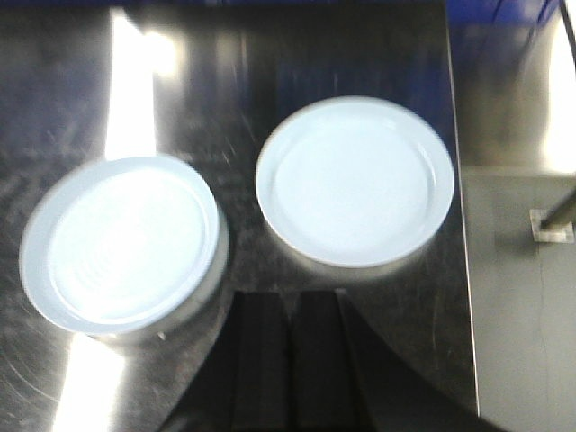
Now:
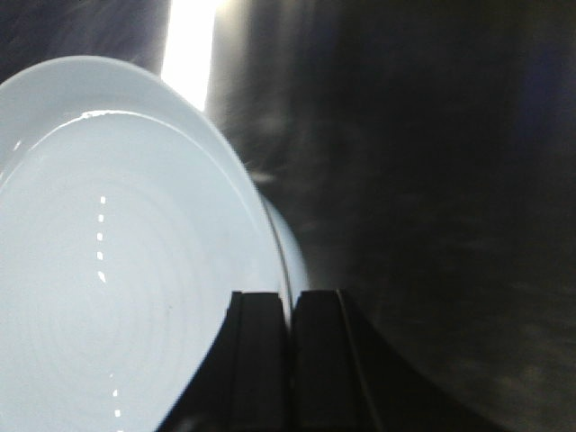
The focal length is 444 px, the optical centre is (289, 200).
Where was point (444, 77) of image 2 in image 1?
[295, 83]
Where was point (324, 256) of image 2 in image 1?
[233, 195]
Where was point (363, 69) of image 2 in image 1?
[245, 86]
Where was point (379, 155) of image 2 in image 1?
[261, 131]
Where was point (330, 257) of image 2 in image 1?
[237, 195]
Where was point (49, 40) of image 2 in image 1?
[28, 98]
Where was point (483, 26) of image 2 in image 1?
[316, 52]
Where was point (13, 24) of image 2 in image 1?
out of view
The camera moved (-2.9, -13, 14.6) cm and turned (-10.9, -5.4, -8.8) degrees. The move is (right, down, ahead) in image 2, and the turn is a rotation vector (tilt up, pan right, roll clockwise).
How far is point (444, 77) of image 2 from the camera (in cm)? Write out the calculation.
In image 1: (295, 83)
Lens distortion: small
Corrected for the turn = (295, 83) rotated by (10.9, 5.4, 8.8) degrees = (365, -8)
Parallax in y = -8 - 77 = -85 px
Pixels from centre = -8 - 200 = -208 px
Depth = (focal length * move down - pixels from centre * move ahead) / parallax = (444 * (-13) - (-208) * 14.6) / (-85) = (-5772 - (-3036.8)) / (-85) = -2735.2 / (-85) = 32.2 cm
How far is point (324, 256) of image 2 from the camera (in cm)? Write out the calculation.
In image 1: (233, 195)
Lens distortion: small
Corrected for the turn = (233, 195) rotated by (10.9, 5.4, 8.8) degrees = (282, 104)
Parallax in y = 104 - 256 = -152 px
Pixels from centre = 104 - 200 = -96 px
Depth = (focal length * move down - pixels from centre * move ahead) / parallax = (444 * (-13) - (-96) * 14.6) / (-152) = (-5772 - (-1401.6)) / (-152) = -4370.4 / (-152) = 28.8 cm
